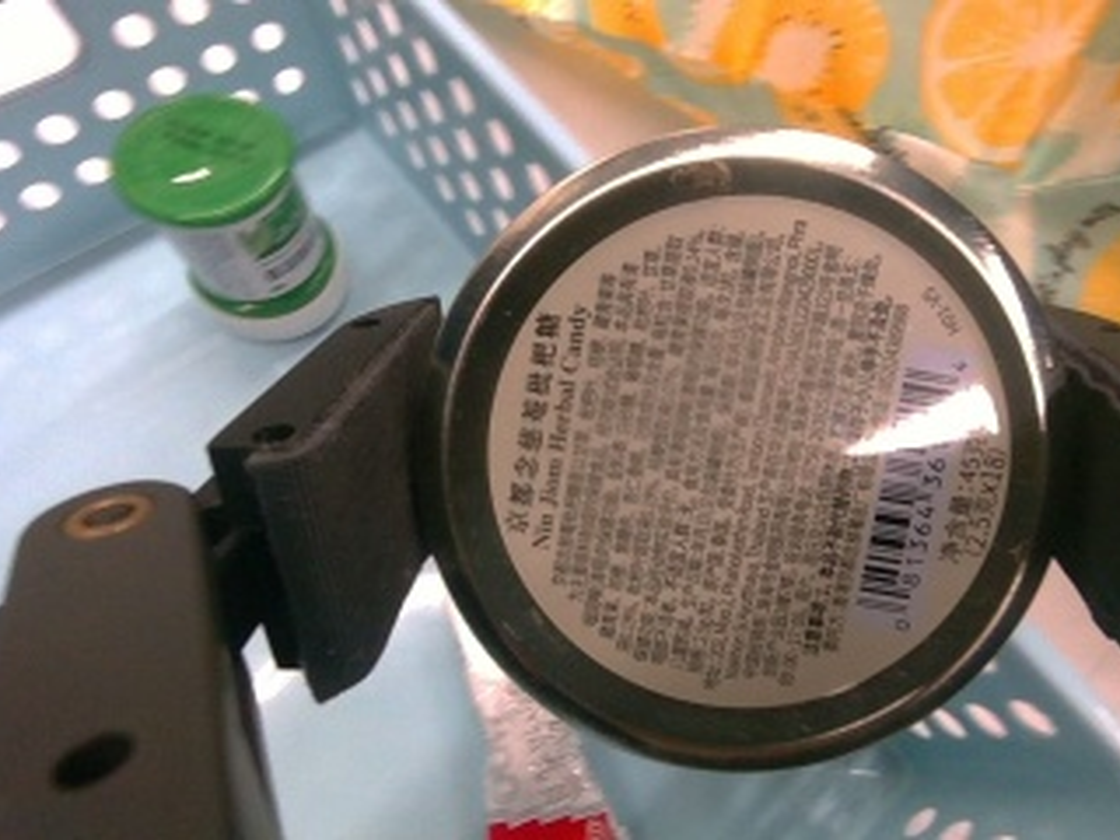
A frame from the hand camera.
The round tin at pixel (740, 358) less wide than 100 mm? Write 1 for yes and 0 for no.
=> 1
